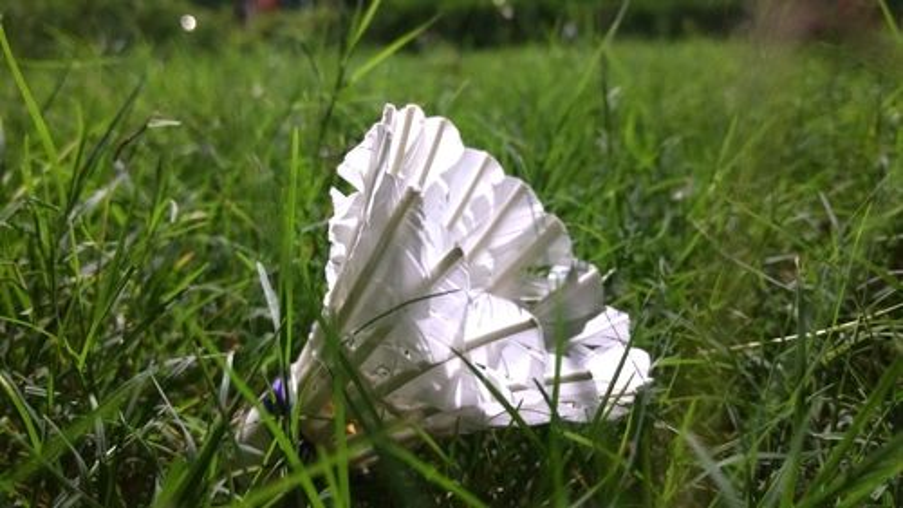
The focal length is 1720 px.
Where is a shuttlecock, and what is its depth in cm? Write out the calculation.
Location: (456, 297)
Endpoints: (333, 203), (618, 413)
Apparent span = √((618 − 333)² + (413 − 203)²) = 354 px
Actual span ≈ 6.2 cm
Depth = focal length × actual span ÷ apparent span = 1720 × 6.2 ÷ 354 = 30.1 cm
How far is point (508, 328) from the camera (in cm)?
30.3
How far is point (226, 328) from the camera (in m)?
0.38
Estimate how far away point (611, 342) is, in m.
0.32
